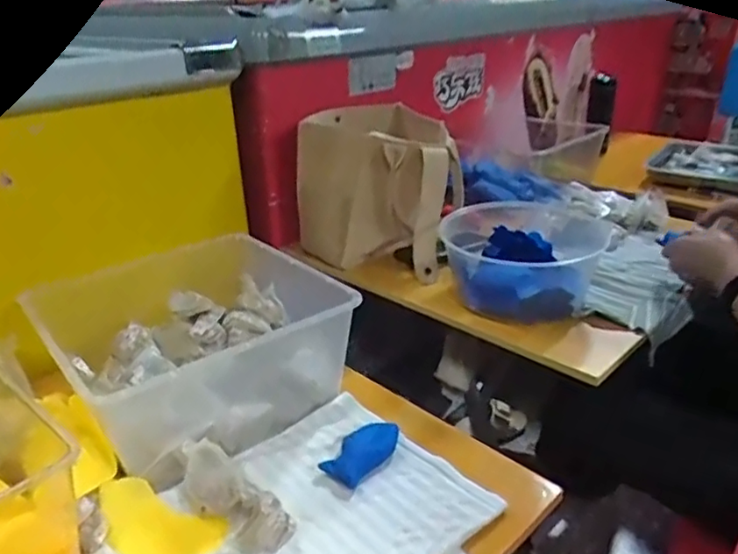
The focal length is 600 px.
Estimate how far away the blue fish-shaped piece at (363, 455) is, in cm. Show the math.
Endpoints: (332, 478), (393, 423)
Real size ~ 8.7 cm
Size in the image = sqrt((393 - 332)**2 + (478 - 423)**2) = 82 px
Distance from the camera = focal length * real size / size in the image = 600 * 8.7 / 82 = 63.7 cm
